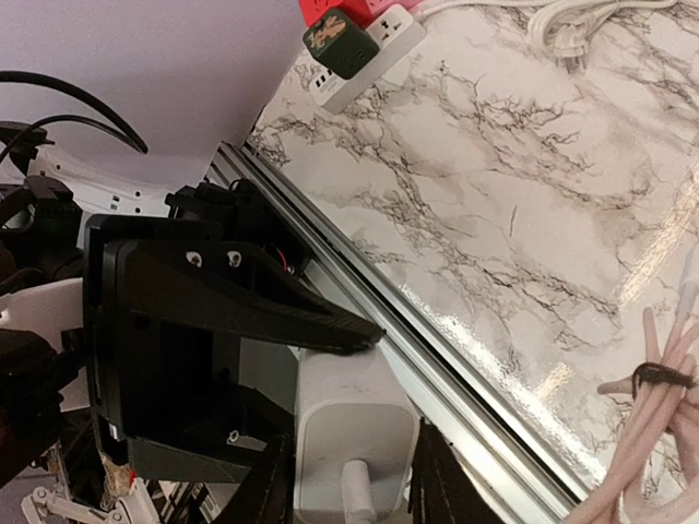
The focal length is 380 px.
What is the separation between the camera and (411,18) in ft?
1.176

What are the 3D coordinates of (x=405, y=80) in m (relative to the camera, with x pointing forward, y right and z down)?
(0.393, 0.074, -0.203)

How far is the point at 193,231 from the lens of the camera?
148 mm

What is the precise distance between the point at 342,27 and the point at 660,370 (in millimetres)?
425

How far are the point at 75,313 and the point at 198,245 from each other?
0.057 meters

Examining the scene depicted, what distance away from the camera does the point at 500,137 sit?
31.9 cm

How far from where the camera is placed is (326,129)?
46.5 centimetres

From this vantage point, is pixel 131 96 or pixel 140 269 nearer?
pixel 140 269

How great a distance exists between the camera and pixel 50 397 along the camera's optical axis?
3.17 inches

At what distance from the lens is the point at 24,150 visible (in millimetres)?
308

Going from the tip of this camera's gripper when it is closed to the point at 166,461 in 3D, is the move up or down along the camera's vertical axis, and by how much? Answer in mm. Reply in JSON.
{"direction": "down", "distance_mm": 17}

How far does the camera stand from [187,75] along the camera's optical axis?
51.4cm

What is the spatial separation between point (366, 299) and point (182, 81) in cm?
44.2

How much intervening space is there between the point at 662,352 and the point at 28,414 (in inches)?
14.29

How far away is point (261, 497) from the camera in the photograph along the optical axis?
64mm

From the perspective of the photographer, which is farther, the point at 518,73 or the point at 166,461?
the point at 518,73

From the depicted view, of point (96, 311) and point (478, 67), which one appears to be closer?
point (96, 311)

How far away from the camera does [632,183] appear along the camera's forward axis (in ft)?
0.785

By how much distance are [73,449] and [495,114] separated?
3526 millimetres

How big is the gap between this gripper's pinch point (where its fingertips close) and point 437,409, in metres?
0.273

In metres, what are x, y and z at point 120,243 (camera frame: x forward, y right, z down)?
(0.107, -0.070, -0.005)

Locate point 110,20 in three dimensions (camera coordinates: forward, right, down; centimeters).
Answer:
(38.9, -32.4, -33.7)

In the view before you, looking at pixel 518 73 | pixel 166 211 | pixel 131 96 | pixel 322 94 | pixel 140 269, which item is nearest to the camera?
pixel 140 269

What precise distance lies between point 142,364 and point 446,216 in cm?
29.9

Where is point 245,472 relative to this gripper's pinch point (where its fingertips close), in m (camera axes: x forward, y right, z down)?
(0.011, -0.032, 0.016)

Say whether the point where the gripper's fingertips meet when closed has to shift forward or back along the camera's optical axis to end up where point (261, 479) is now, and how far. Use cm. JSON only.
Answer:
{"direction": "back", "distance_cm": 2.4}

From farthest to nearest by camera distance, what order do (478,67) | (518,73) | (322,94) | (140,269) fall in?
(322,94) > (478,67) > (518,73) > (140,269)
